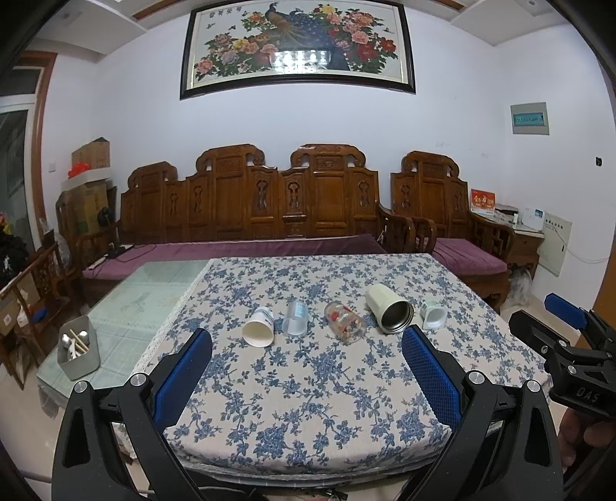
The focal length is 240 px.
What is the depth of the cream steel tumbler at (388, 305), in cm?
55.5
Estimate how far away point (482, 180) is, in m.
1.533
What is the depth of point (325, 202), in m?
1.587
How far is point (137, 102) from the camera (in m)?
1.285
